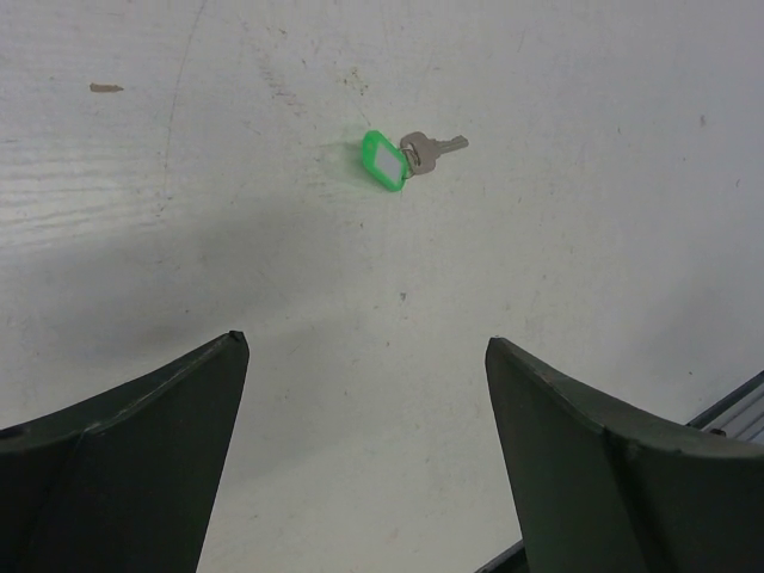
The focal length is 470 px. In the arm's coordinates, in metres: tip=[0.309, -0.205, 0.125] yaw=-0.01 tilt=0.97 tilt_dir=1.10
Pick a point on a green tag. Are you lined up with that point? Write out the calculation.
Green tag: at (386, 161)
Where the gripper would land if it went straight down: (255, 313)
Offset right in the image ≈ 0.069 m
Offset up in the image ≈ 0.083 m
Image right, in the arm's axes = (cos(yaw), sin(yaw)) = (cos(-0.01), sin(-0.01)) = (1.000, -0.010)
Image up, in the arm's axes = (-sin(yaw), cos(yaw)) = (0.010, 1.000)
Move = offset right × image right + offset up × image up = 0.069 × (1.000, -0.010) + 0.083 × (0.010, 1.000) = (0.070, 0.082) m
Goal = tip + move = (0.309, -0.205) + (0.070, 0.082) = (0.379, -0.123) m
Distance to move = √(0.070² + 0.082²) = 0.108 m
Lined up (within 0.02 m)? 0.108 ≥ 0.02, so no
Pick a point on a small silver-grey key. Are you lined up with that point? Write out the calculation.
Small silver-grey key: at (425, 148)
Where the gripper would land if it went straight down: (255, 313)
Offset right in the image ≈ 0.105 m
Offset up in the image ≈ 0.097 m
Image right, in the arm's axes = (cos(yaw), sin(yaw)) = (cos(-0.01), sin(-0.01)) = (1.000, -0.010)
Image up, in the arm's axes = (-sin(yaw), cos(yaw)) = (0.010, 1.000)
Move = offset right × image right + offset up × image up = 0.105 × (1.000, -0.010) + 0.097 × (0.010, 1.000) = (0.106, 0.096) m
Goal = tip + move = (0.309, -0.205) + (0.106, 0.096) = (0.415, -0.109) m
Distance to move = √(0.106² + 0.096²) = 0.143 m
Lined up (within 0.02 m)? 0.143 ≥ 0.02, so no
